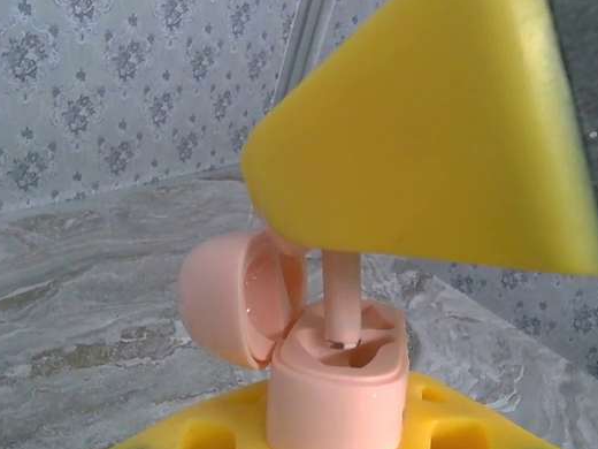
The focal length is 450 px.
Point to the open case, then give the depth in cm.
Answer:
[338, 402], 5.5 cm

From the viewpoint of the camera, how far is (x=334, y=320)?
0.214ft

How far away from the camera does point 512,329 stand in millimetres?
600

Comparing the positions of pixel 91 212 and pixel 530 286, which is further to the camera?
pixel 530 286

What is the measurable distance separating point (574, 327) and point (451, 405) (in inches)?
26.86

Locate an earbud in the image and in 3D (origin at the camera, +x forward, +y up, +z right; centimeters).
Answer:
(340,298), at (6.5, -1.1, 0.6)

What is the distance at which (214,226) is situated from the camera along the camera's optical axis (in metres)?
0.600

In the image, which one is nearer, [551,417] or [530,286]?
[551,417]

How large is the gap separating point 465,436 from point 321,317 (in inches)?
1.09

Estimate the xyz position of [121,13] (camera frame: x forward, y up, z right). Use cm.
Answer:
(51.2, 23.4, -19.7)

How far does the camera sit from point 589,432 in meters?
0.476

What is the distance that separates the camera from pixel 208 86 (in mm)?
670

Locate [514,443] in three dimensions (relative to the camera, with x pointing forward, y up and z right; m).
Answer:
(0.059, -0.030, 0.029)

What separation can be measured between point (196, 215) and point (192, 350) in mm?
230

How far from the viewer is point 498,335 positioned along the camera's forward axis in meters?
0.577

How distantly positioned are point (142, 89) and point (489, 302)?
0.590 m

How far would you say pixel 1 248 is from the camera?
1.498 ft

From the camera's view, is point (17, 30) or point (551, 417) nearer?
point (17, 30)

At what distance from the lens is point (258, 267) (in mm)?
66
